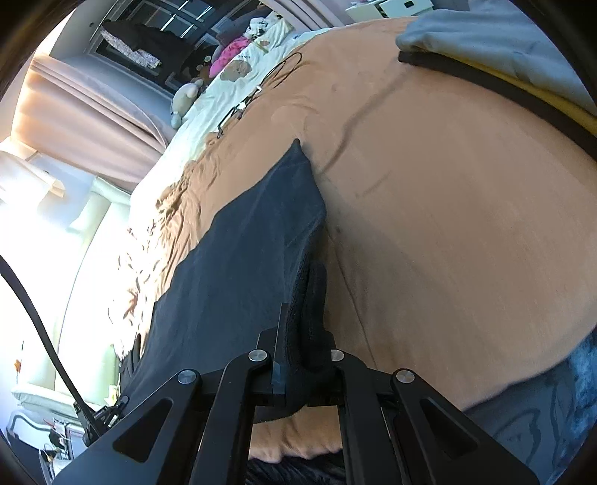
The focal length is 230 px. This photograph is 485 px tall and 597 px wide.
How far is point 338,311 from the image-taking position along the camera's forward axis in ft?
0.779

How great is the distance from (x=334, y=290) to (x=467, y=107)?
0.289m

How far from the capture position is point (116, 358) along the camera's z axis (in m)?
0.917

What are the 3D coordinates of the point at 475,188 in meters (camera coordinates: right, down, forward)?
(0.174, -0.063, 0.177)

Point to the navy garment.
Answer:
(239, 269)

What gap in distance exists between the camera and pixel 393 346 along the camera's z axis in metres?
0.185

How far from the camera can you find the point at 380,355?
18.9cm

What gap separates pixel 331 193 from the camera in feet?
1.032

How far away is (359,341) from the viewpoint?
209mm

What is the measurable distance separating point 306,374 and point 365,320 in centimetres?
15.0

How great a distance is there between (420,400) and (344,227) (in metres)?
0.233

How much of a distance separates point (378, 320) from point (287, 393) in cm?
15.6

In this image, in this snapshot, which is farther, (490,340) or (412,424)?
(490,340)

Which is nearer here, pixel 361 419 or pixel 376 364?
pixel 361 419

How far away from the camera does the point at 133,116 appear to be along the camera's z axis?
1.132 meters

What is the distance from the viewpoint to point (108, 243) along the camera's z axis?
1.343 m

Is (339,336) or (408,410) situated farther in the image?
(339,336)

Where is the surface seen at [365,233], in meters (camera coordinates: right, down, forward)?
(0.076, -0.023, 0.254)

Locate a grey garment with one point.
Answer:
(496, 41)
